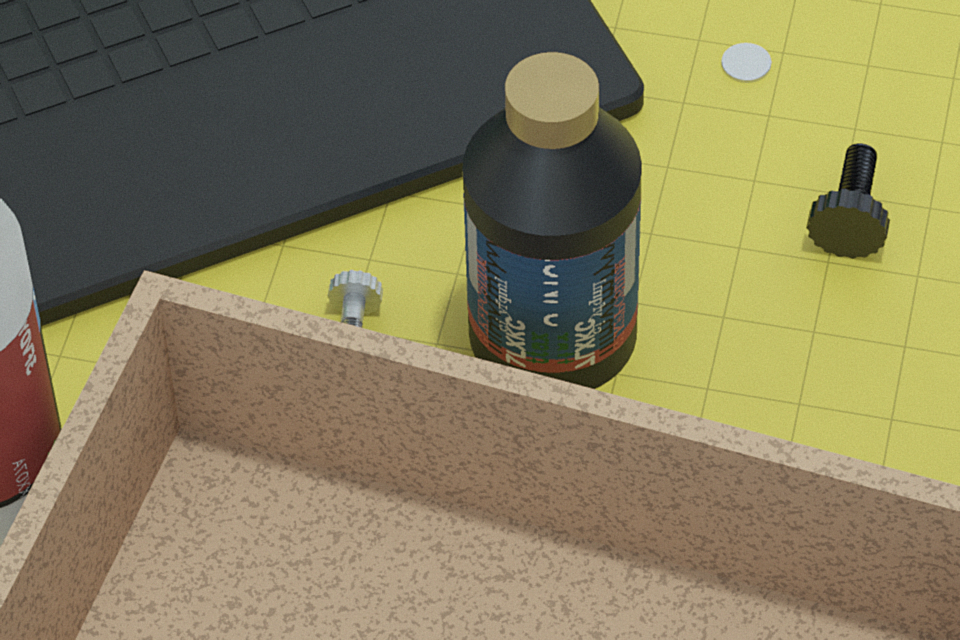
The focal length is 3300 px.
Need depth of the bolt at (850, 210) from the camera. In centimetres, please. Tell me briefly. The camera is 115.7 cm from the bolt at (850, 210).
Need depth of the bottle at (553, 228) from the camera. In centimetres, please. Tell me briefly. The camera is 107.2 cm from the bottle at (553, 228).
Need depth of the surface at (66, 488) from the camera. In centimetres, please. Tell me briefly. The camera is 103.6 cm from the surface at (66, 488).
Need depth of the coin at (746, 62) from the camera. In centimetres, please. Tell me briefly. The camera is 123.4 cm from the coin at (746, 62).
